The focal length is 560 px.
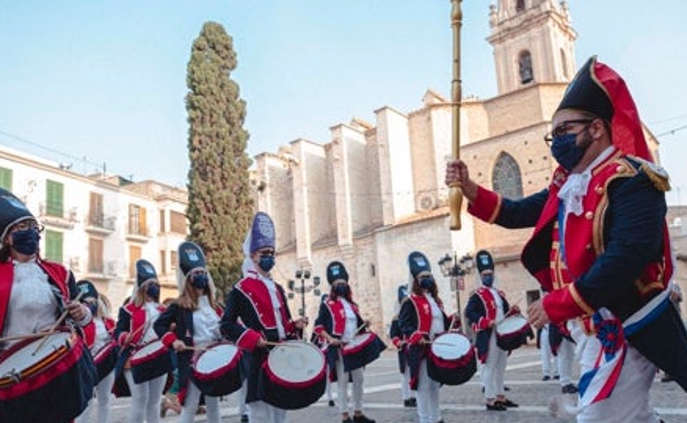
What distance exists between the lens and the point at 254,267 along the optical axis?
5601 mm

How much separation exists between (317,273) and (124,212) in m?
13.2

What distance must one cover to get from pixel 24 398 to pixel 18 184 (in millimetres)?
30783

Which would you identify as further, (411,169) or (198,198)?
(411,169)

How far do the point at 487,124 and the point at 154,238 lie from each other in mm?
24078

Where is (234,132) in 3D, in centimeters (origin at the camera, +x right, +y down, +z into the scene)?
(-470, -341, 2462)

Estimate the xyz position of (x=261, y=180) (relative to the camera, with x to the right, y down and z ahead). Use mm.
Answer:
(-6360, -2340, 43853)

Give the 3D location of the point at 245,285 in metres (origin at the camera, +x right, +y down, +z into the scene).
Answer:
(-0.94, 0.72, 5.35)

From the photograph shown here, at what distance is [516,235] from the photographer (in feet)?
107

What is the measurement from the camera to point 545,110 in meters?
36.0

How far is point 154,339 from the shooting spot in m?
6.88

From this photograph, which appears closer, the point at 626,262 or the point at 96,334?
the point at 626,262

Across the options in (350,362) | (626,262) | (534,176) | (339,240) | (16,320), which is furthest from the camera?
(339,240)

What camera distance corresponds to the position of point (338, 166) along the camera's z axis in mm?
39878

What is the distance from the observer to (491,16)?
46127mm

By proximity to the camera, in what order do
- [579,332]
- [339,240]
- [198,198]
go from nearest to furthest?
[579,332], [198,198], [339,240]

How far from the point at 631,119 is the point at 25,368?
3525 millimetres

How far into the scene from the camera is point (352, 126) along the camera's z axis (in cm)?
4196

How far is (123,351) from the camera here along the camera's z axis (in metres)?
7.72

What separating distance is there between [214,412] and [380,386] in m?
7.89

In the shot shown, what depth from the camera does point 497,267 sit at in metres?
30.1

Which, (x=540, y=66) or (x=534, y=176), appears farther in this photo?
(x=540, y=66)

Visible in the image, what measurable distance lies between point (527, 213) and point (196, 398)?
14.6 feet
